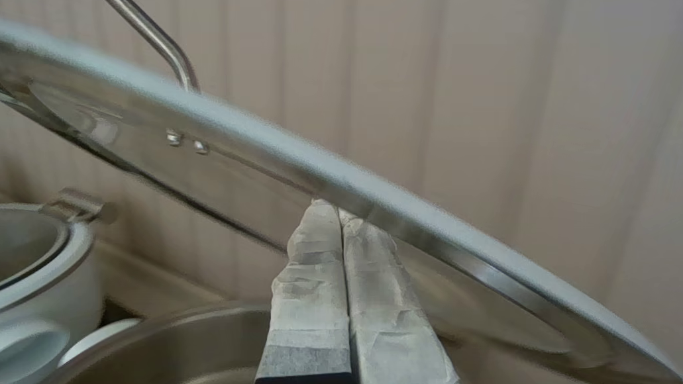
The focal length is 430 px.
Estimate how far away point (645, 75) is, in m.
0.26
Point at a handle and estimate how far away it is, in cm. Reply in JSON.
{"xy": [13, 351], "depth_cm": 39.3}
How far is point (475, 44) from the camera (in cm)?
31.1
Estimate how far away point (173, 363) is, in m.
0.35
